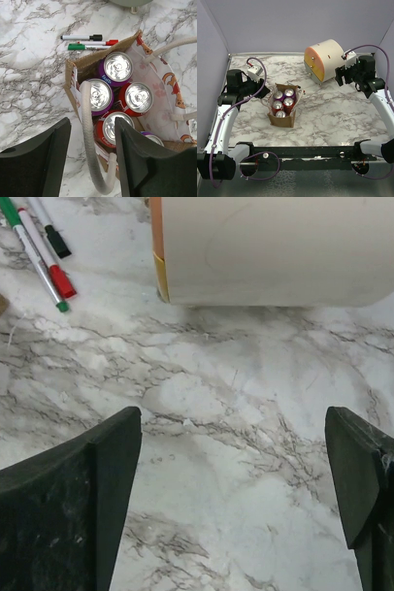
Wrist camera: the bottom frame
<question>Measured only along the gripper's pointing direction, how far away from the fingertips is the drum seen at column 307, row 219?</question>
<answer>11.2 centimeters</answer>
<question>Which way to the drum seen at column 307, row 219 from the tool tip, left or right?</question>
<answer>right</answer>
